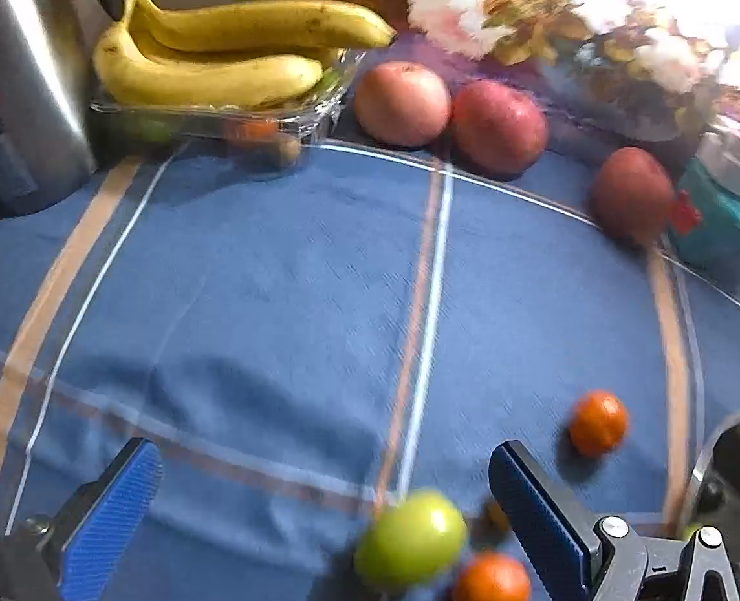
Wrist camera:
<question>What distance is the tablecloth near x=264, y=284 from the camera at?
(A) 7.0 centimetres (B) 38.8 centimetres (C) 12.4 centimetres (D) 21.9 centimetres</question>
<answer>(D)</answer>
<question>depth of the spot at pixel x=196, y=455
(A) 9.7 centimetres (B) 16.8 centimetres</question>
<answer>(B)</answer>
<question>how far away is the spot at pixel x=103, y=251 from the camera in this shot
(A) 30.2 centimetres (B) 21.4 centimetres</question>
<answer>(B)</answer>
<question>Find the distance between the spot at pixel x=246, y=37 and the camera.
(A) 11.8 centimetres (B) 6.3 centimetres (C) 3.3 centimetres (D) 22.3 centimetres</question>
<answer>(D)</answer>
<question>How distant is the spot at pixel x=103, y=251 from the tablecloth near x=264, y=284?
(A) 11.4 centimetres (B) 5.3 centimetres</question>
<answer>(A)</answer>
